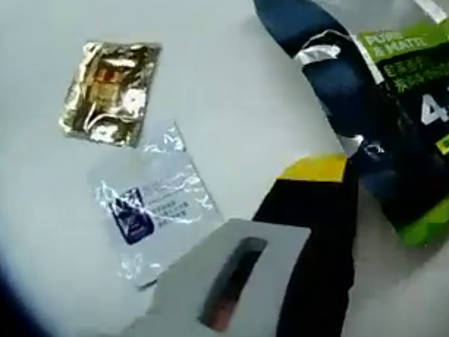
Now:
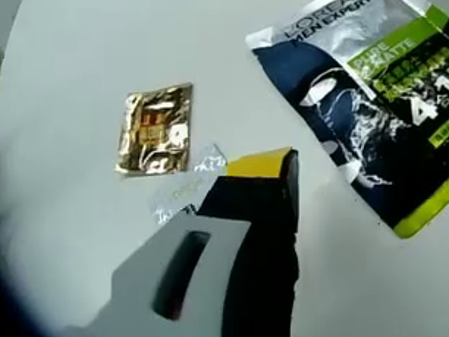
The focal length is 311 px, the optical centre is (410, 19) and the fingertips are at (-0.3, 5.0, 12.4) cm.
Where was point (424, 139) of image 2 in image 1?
[432, 142]
